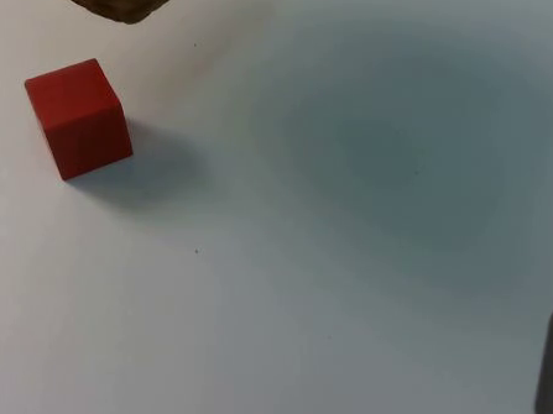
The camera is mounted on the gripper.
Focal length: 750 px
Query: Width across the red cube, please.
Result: The physical width of the red cube comes out to 4.8 cm.
